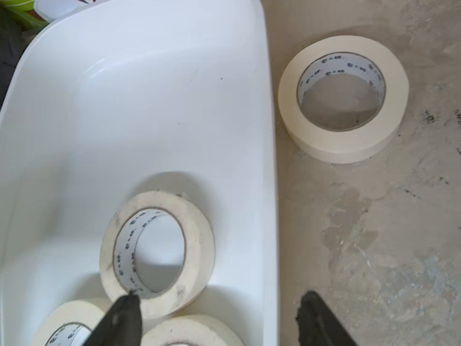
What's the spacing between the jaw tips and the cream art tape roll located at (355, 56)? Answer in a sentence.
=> From the fingertips, the distance to the cream art tape roll located at (355, 56) comes to 28.5 centimeters.
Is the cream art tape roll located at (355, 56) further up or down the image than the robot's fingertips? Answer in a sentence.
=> In the image, the cream art tape roll located at (355, 56) appears further up.
